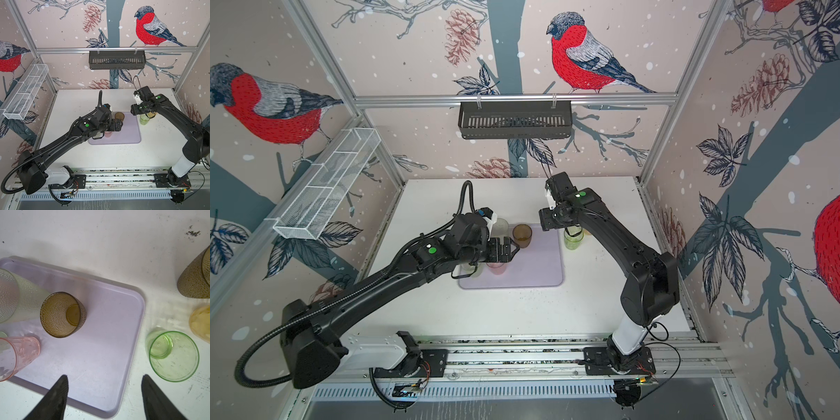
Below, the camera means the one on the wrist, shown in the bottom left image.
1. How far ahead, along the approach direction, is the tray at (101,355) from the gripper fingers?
13.7 cm
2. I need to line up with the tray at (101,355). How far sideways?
Left 0.6 cm
